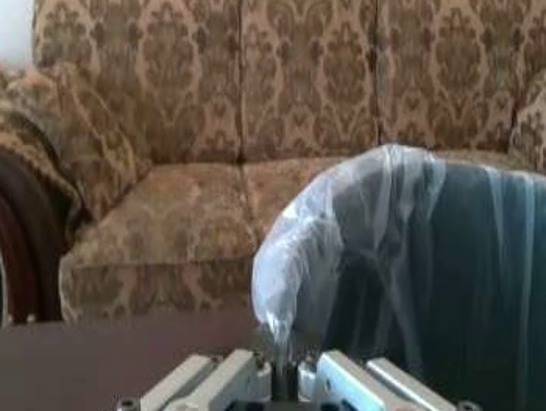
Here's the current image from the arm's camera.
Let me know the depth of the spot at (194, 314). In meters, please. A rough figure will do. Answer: Somewhere near 1.04 m.
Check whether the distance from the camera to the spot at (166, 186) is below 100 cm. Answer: nope
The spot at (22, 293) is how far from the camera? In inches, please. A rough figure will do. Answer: The spot at (22, 293) sits about 54 in away.
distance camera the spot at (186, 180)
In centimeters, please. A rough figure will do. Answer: About 171 cm from the camera.
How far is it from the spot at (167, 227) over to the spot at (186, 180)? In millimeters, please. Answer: roughly 310 mm
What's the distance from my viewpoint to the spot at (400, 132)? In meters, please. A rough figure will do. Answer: Maybe 1.86 m.
